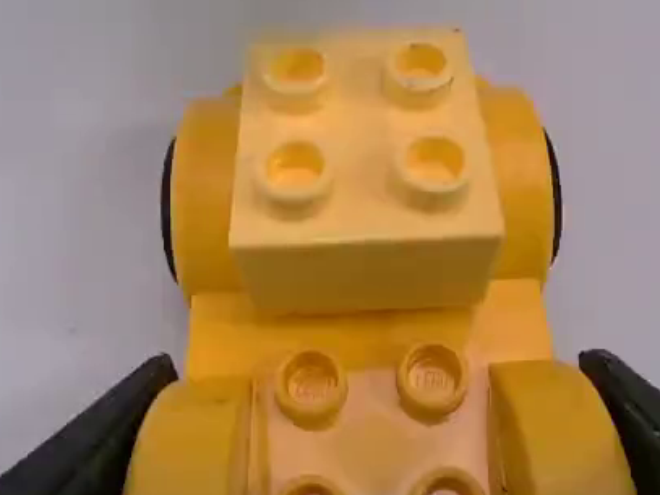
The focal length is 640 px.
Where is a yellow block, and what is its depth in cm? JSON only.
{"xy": [367, 208], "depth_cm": 7.6}
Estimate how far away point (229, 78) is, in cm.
14.3
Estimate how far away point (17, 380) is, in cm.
10.4
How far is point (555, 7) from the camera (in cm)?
16.0
